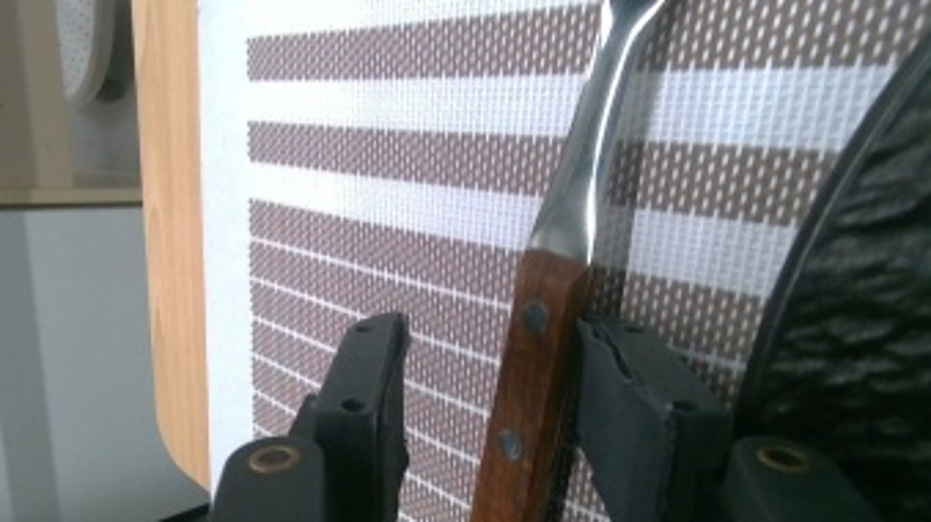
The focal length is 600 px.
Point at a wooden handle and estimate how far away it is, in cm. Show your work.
Position in the image: (520, 454)
Endpoints: (485, 450), (555, 464)
Size in pixels = √((555 - 485)² + (464 - 450)²) = 71 px
Actual size ≈ 1.3 cm
Depth = focal length × actual size / size in pixels = 600 × 1.3 / 71 = 11.0 cm
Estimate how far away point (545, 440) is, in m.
0.10
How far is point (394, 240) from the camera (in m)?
0.15
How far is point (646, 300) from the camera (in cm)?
10.3
